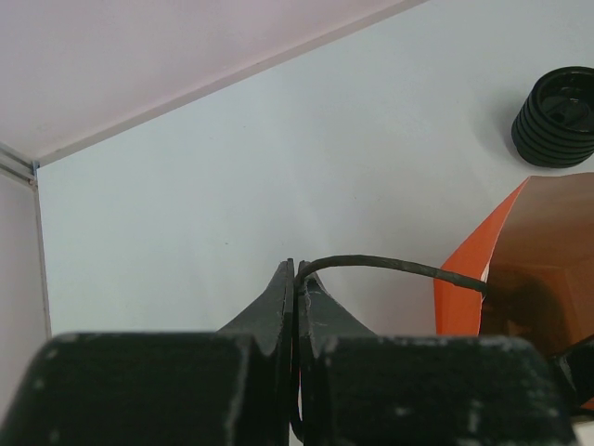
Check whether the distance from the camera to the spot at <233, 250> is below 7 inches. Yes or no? no
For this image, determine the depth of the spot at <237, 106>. about 530 millimeters
